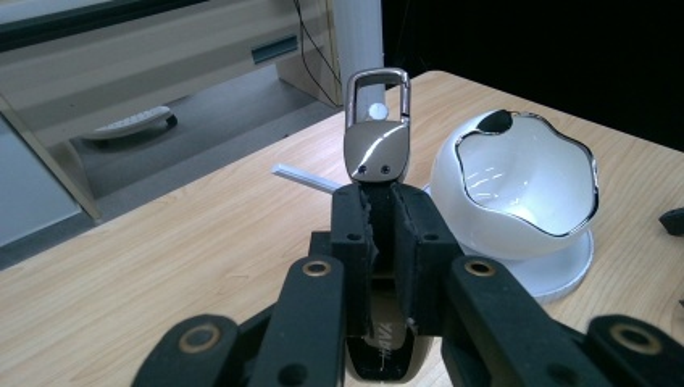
### So how far is the point at (120,347) from the metal key fob at (376,152)?
12.3 inches.

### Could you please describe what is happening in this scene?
A black robotic gripper is holding a metallic key fob with a clip-like loop above a light wood-grain table. Beside it, a glossy white bowl with a wavy, silver-coloured rim is tilted over a round white base. Office-style furniture and a grey floor can be seen in the background.

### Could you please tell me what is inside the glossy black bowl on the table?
The bowl is actually white, and it looks empty.

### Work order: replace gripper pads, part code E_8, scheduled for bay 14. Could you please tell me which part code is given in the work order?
Part code E_8

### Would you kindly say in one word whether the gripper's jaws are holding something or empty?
Holding

### Compute the depth of the metal key fob at (376,152) in camera coordinates.
4.3 inches.

